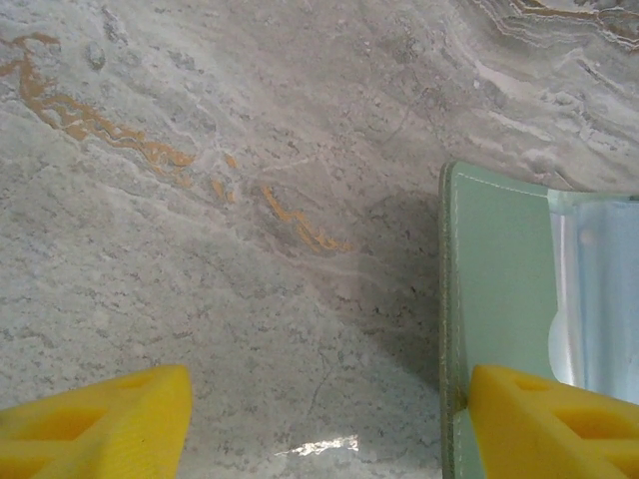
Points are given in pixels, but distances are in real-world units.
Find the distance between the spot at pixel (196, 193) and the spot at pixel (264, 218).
2.1 centimeters
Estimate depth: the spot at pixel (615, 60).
14.9 centimeters
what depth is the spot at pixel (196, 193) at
11.5 centimeters
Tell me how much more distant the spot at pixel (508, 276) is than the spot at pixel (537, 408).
5.8 centimeters
